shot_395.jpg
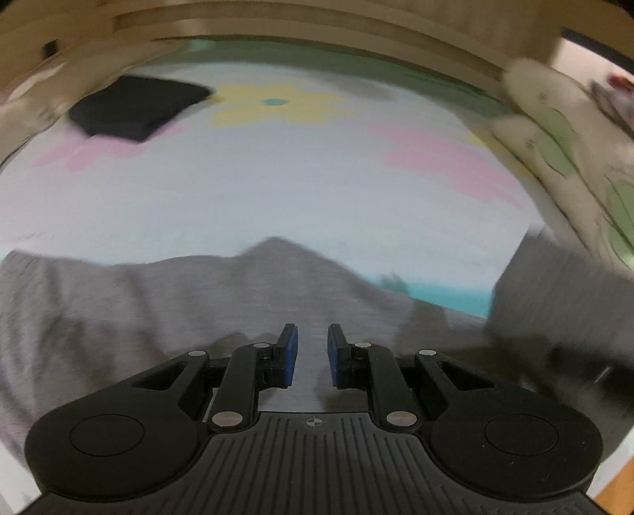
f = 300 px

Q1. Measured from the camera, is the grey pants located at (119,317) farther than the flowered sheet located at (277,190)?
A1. no

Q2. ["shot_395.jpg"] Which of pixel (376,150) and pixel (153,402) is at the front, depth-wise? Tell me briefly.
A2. Pixel (153,402), it seems.

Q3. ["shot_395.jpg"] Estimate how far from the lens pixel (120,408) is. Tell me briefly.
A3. Depth: 5.7 cm.

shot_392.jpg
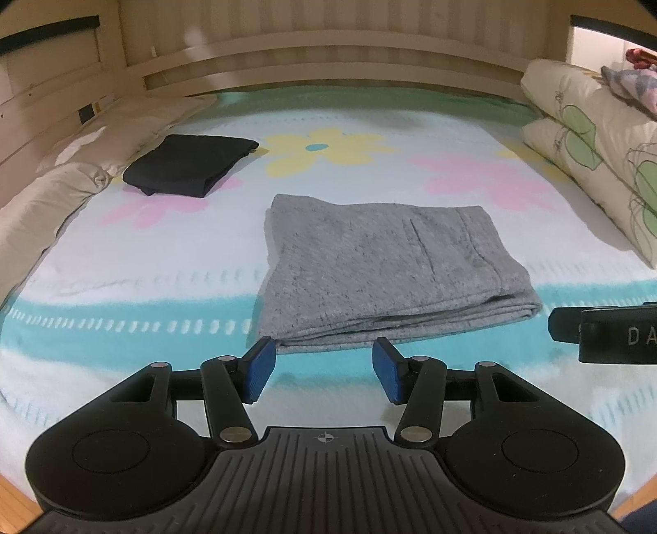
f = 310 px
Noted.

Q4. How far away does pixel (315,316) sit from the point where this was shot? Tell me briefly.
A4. Approximately 26.4 cm.

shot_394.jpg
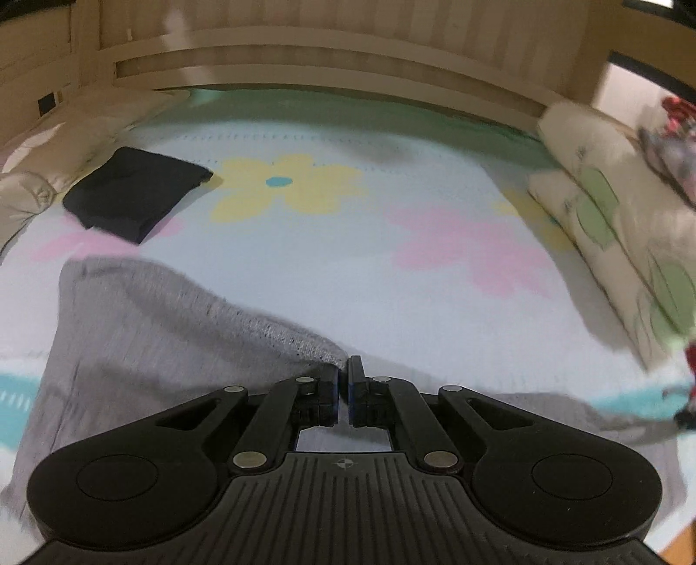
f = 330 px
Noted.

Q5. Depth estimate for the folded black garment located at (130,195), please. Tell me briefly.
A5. The camera is 43.4 cm from the folded black garment located at (130,195).

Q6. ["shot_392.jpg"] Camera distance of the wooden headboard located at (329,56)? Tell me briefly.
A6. Estimated at 92.6 cm.

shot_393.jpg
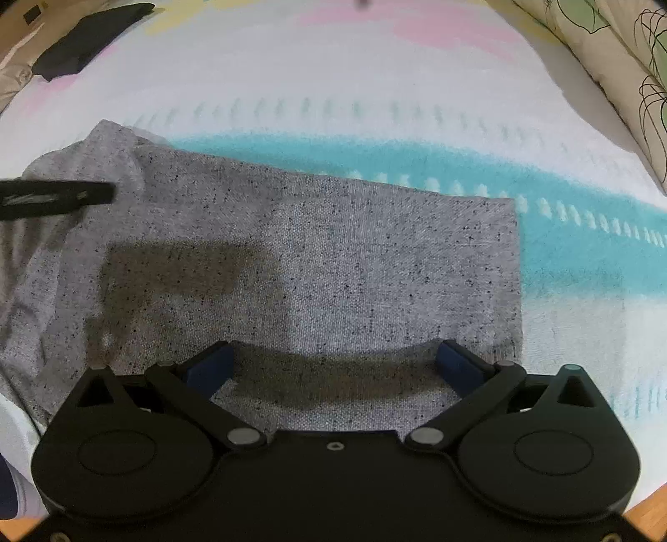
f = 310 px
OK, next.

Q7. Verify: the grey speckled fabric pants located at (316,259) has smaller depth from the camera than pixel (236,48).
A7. yes

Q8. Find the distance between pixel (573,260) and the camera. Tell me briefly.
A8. It's 16.5 cm away.

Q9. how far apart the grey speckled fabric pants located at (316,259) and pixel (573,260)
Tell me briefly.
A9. Estimated: 16.9 cm.

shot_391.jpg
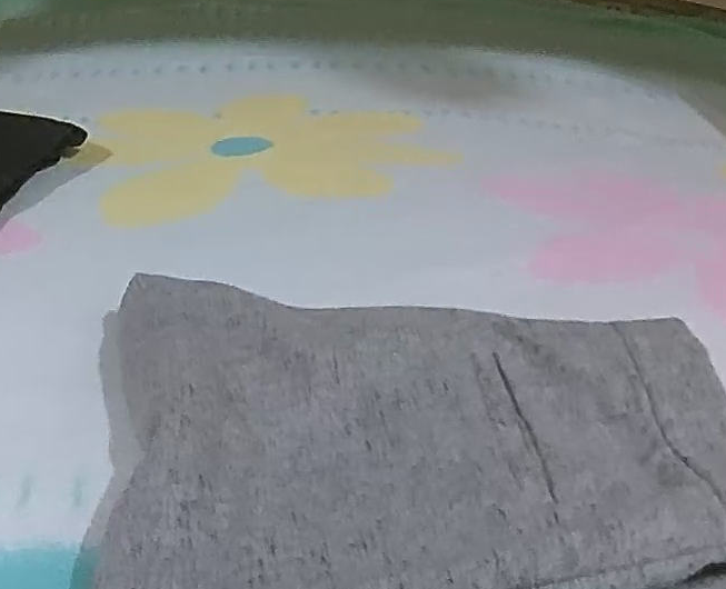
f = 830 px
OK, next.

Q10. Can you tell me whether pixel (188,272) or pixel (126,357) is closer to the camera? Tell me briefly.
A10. The nearer one is pixel (126,357).

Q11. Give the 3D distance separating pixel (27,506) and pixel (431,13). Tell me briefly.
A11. Best guess: 91.0 cm.

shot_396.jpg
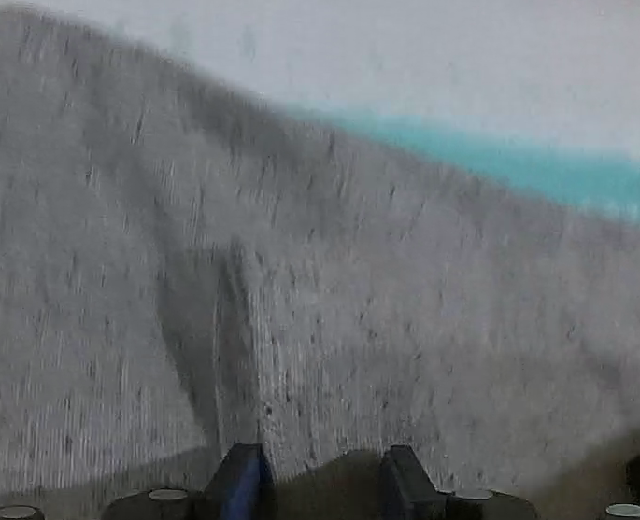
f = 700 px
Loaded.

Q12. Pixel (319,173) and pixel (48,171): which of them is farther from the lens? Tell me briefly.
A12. It would be pixel (319,173).

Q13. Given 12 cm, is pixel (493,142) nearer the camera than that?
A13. no

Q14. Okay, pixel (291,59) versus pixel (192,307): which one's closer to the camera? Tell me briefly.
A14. Pixel (192,307), I think.

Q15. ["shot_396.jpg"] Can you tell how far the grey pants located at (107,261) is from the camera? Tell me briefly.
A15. Somewhere near 16.7 cm.

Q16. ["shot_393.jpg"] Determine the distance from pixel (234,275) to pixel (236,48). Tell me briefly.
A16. Looks like 28.3 cm.

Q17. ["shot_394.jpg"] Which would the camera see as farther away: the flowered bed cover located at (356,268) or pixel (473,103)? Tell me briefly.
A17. Pixel (473,103) sits farther back.

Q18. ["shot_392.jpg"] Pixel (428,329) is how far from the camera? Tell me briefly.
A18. 26.8 cm from the camera.

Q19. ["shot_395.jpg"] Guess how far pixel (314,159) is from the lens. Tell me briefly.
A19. I'd say 37.4 cm.

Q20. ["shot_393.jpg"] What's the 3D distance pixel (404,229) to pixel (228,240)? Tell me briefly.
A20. Best guess: 8.5 cm.

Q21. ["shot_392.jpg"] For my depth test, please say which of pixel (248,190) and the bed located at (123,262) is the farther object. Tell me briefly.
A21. My answer is pixel (248,190).

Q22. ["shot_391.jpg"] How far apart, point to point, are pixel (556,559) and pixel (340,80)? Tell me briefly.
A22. Straight line: 63.8 cm.

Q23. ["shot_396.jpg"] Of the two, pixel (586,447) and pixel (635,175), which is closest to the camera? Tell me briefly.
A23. That would be pixel (586,447).

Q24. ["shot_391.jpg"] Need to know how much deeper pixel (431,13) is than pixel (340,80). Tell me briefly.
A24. Looks like 24.0 cm.

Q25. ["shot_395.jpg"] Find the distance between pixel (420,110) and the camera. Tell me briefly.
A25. The depth is 63.0 cm.

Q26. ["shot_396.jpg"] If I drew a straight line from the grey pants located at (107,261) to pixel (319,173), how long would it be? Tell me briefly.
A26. Roughly 6.7 cm.

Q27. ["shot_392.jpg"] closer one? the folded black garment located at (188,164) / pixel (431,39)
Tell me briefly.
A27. The closer one is the folded black garment located at (188,164).

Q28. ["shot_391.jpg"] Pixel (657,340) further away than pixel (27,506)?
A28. yes

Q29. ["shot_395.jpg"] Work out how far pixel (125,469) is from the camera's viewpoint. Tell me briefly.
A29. Looks like 3.9 cm.

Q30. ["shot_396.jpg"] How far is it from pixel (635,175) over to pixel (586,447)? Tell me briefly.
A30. The distance is about 16.2 cm.

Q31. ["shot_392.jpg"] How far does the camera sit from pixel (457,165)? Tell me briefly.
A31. Maybe 55.1 cm.

